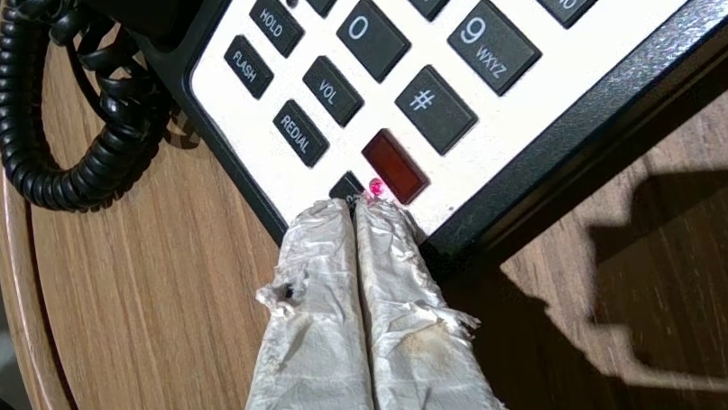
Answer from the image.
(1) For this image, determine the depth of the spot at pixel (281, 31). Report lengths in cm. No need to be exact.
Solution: Approx. 13 centimeters
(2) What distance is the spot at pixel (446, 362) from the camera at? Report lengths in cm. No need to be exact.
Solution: Approx. 8 centimeters
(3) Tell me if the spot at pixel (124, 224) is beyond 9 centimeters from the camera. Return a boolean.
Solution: True
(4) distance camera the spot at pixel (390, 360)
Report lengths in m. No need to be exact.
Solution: Approx. 0.08 meters
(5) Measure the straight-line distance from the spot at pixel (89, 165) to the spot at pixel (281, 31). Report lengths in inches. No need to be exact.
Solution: Approx. 4 inches
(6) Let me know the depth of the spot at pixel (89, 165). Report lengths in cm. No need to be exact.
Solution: Approx. 19 centimeters
